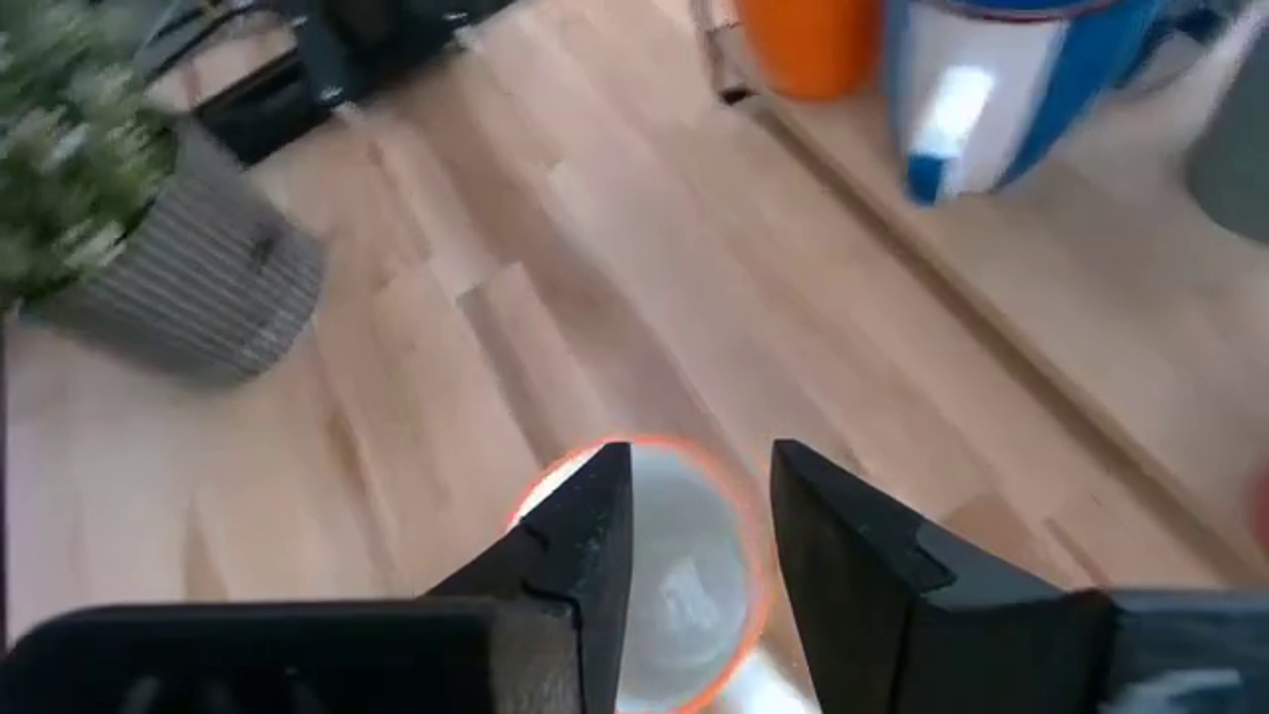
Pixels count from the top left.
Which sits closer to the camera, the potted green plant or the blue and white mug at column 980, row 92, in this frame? the blue and white mug
